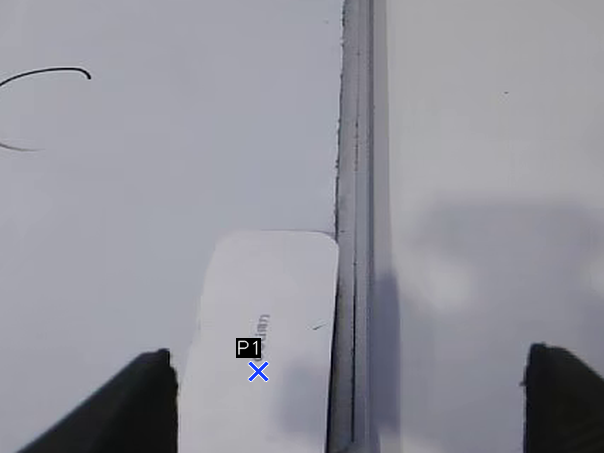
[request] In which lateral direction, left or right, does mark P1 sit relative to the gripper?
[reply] Left
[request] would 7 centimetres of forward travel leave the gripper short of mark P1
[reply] Yes
